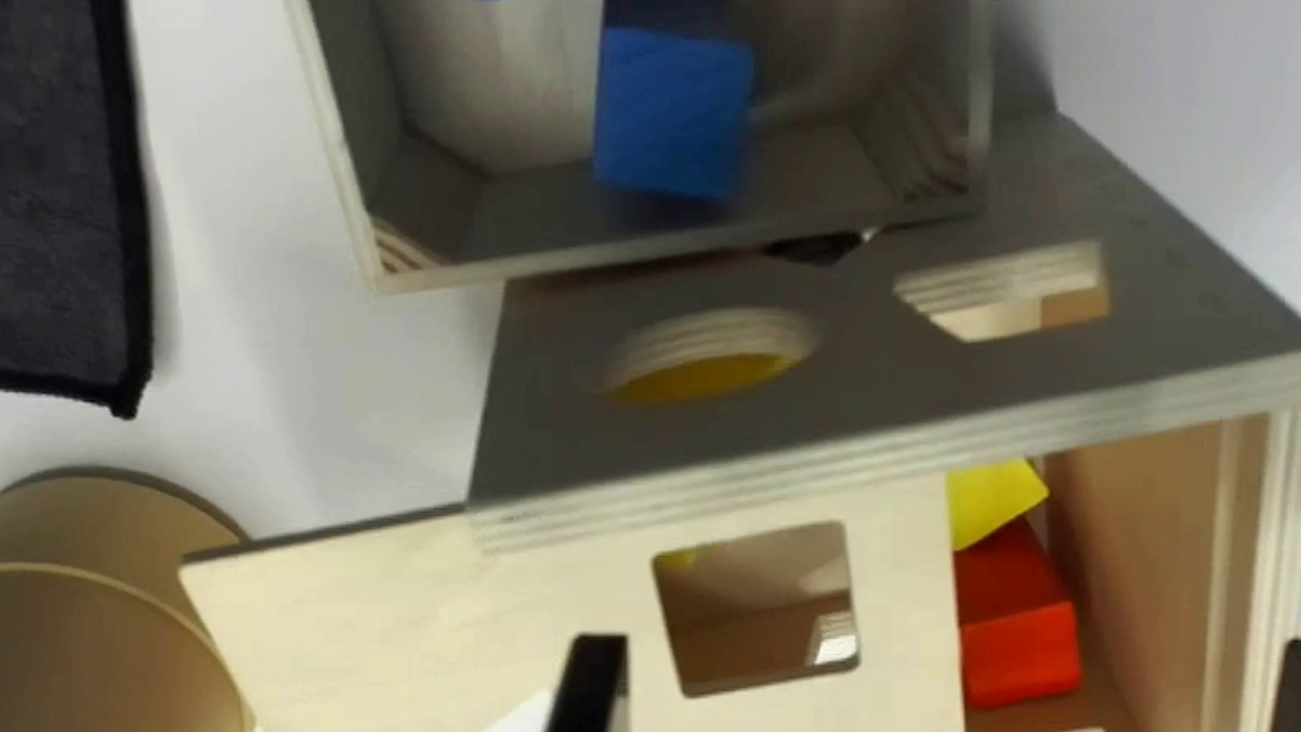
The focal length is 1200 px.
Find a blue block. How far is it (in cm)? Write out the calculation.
Pixel: (677, 58)
Endpoints: (598, 81), (751, 96)
Size in pixels = √((751 − 598)² + (96 − 81)²) = 154 px
Real size ≈ 3.0 cm
Depth = focal length × real size / size in pixels = 1200 × 3.0 / 154 = 23.4 cm
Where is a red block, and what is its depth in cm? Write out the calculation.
Pixel: (1017, 624)
Endpoints: (1007, 524), (1024, 700)
Size in pixels = √((1024 − 1007)² + (700 − 524)²) = 177 px
Real size ≈ 4.8 cm
Depth = focal length × real size / size in pixels = 1200 × 4.8 / 177 = 32.5 cm
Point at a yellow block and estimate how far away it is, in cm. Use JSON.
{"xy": [996, 490], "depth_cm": 31.6}
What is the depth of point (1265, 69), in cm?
30.1
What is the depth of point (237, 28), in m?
0.277
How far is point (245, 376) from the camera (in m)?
0.327
